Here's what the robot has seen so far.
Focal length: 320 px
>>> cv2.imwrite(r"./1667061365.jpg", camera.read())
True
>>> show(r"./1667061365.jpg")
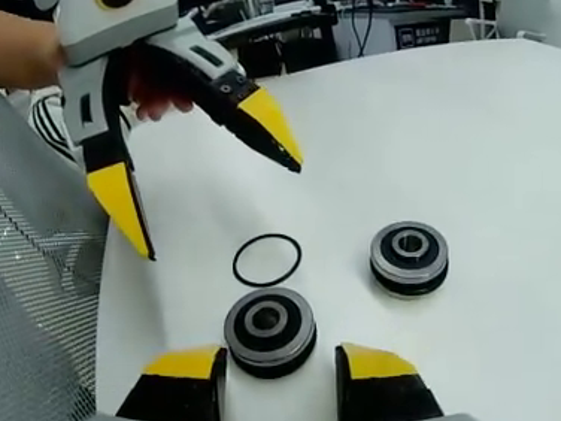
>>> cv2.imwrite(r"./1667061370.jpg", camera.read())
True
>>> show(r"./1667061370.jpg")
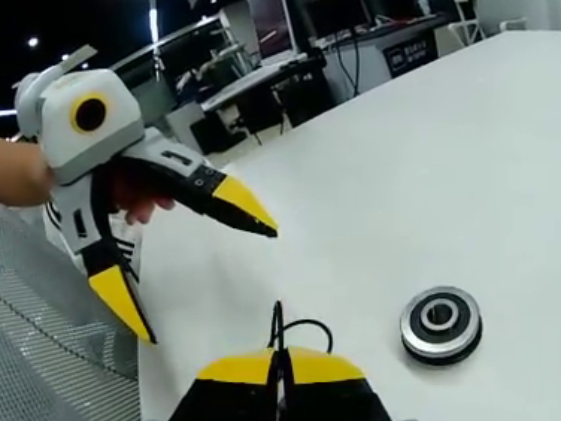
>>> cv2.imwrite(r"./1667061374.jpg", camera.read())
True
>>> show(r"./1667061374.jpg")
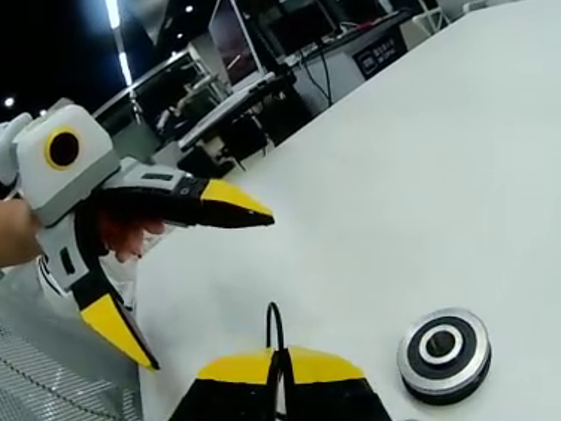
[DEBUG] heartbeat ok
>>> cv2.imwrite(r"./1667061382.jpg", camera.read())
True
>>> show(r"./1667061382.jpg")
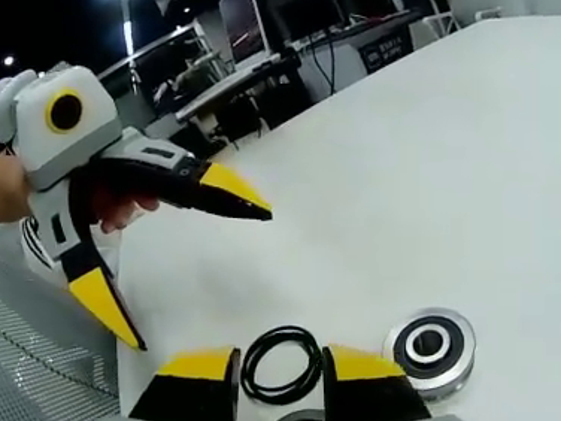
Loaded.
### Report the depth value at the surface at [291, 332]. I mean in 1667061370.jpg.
Looks like 19.4 centimeters.

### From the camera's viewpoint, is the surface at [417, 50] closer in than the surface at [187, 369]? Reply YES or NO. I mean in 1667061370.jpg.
NO

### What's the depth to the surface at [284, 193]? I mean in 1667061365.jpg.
Looks like 25.0 centimeters.

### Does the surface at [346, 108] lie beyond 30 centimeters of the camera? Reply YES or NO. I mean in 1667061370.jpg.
YES

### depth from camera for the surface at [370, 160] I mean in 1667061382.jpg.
Somewhere near 31.5 centimeters.

